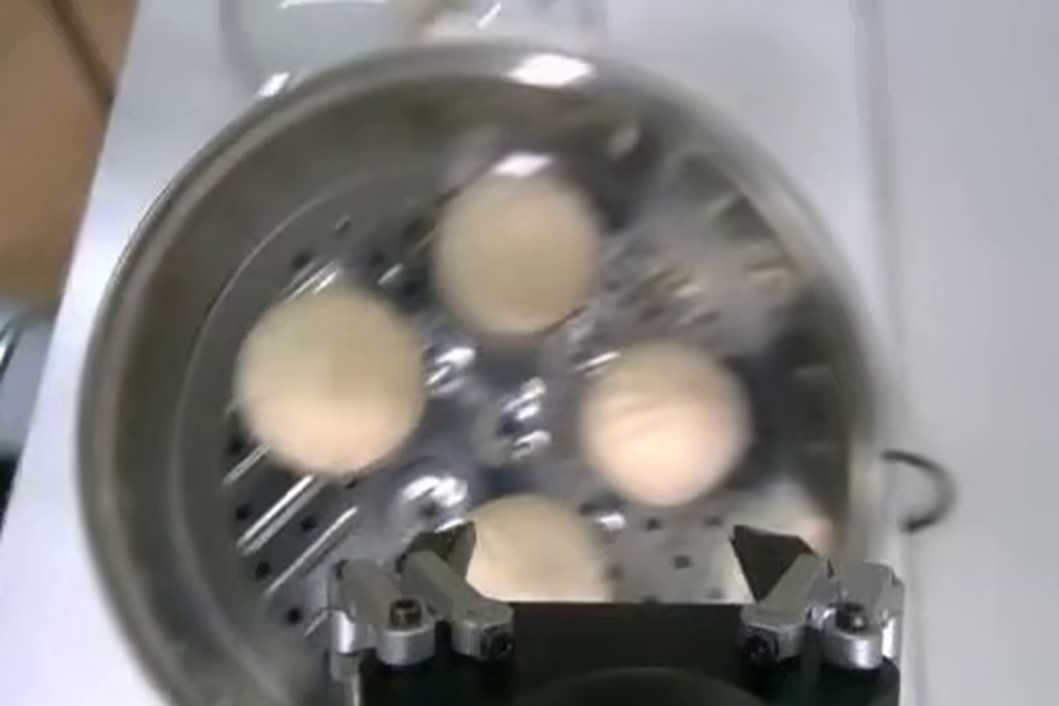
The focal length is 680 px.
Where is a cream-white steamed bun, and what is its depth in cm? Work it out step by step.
Position in the image: (330, 373)
Opposite edges: (235, 380), (423, 380)
Apparent span = 423 - 235 = 188 px
Actual span ~ 7.4 cm
Depth = focal length * actual span / apparent span = 680 * 7.4 / 188 = 26.8 cm
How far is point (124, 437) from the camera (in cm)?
22.8
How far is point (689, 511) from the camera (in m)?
0.314
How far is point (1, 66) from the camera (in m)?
1.149
